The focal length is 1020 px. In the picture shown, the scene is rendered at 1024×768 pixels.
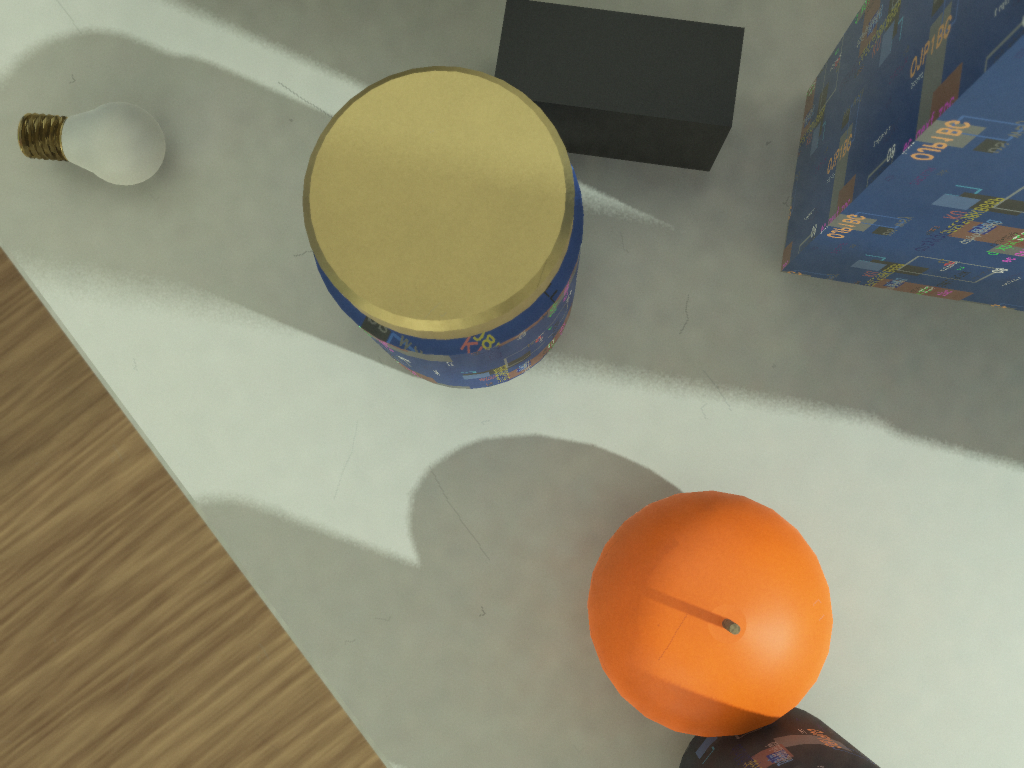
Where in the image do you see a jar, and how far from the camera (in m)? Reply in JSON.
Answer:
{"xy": [447, 223], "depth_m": 0.219}

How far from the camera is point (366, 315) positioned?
9.02 inches

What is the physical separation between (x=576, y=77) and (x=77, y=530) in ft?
3.283

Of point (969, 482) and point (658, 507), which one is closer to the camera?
point (658, 507)

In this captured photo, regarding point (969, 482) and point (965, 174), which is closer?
point (965, 174)

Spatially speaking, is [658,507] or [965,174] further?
[658,507]

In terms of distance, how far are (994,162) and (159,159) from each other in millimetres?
232

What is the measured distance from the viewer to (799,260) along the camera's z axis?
29.6cm

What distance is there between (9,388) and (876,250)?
3.569 feet

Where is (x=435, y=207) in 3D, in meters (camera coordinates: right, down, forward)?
(-0.016, -0.038, 0.219)

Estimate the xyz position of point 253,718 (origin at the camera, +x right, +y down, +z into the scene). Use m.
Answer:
(-0.276, 0.358, 1.087)

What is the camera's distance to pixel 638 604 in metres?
0.251

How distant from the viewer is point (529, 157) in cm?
22.0

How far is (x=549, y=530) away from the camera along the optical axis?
306 millimetres

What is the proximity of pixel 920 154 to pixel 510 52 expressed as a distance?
4.86 inches

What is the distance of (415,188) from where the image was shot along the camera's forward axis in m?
0.220

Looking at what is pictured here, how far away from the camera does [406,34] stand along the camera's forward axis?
0.326 meters

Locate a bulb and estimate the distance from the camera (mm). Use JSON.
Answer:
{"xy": [98, 141], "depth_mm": 299}

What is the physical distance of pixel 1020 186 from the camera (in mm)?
212
